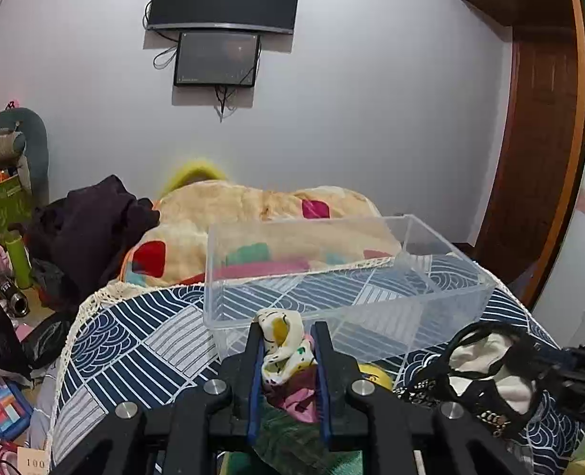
depth from camera for point (x=345, y=23)
Give it in meters. Leave out the unit.

1.30

Depth of the bed seen at (x=137, y=355) from the viewer in meters? Leave out the unit.

0.23

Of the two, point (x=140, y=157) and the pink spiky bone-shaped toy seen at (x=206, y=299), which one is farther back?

not in this picture

